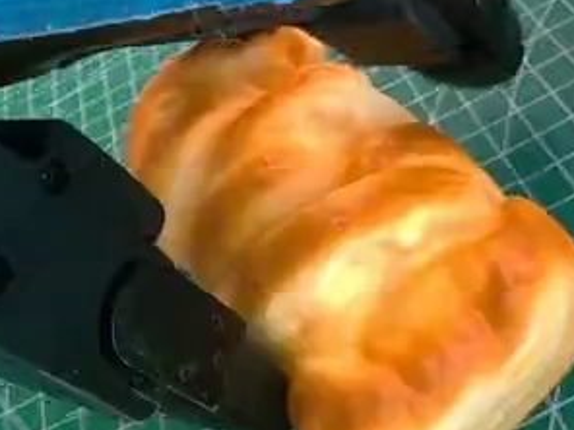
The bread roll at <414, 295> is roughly 5.1 cm across.
